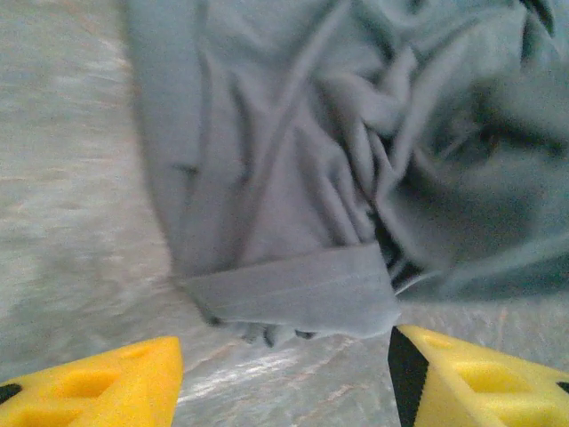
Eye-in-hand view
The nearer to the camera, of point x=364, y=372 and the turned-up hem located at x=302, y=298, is the turned-up hem located at x=302, y=298.
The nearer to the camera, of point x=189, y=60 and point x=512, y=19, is point x=189, y=60.
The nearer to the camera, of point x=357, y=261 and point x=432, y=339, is point x=432, y=339.
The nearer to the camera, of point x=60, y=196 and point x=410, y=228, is point x=60, y=196.
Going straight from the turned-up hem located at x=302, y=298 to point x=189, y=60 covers 13 centimetres.
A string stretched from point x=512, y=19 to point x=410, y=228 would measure 23 centimetres.
